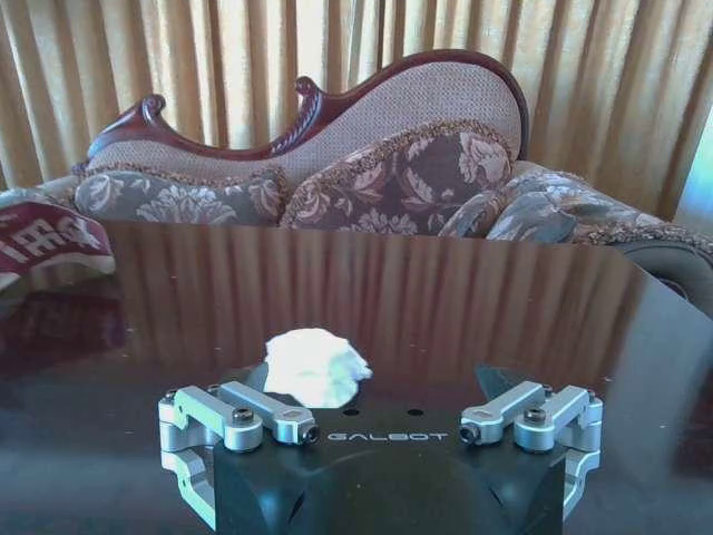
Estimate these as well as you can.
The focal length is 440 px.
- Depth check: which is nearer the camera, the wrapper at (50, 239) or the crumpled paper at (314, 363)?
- the crumpled paper
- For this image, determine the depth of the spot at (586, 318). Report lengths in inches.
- ~13.8 inches
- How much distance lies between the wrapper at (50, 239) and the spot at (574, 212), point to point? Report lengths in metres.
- ~0.992 metres
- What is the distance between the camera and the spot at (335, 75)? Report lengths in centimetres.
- ~200.2 centimetres
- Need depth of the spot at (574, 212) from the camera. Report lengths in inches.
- ~38.9 inches
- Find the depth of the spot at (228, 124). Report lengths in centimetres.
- ~212.2 centimetres
